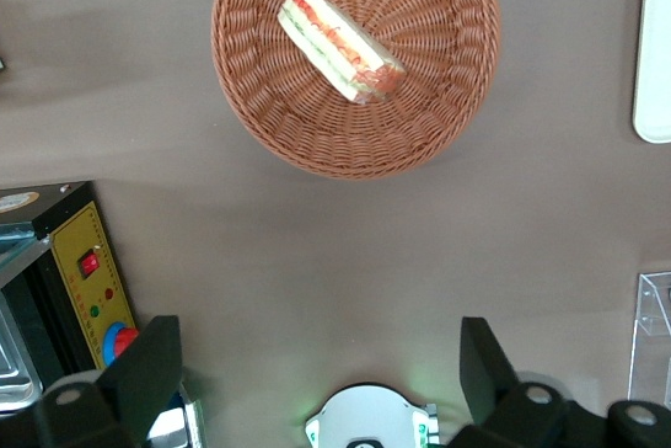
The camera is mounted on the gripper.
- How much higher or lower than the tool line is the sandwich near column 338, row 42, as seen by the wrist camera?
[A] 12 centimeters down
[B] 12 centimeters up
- B
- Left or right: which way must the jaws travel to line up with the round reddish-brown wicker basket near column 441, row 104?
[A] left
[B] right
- B
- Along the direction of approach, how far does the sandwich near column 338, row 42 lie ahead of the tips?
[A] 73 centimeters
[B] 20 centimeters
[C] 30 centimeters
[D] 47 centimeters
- C
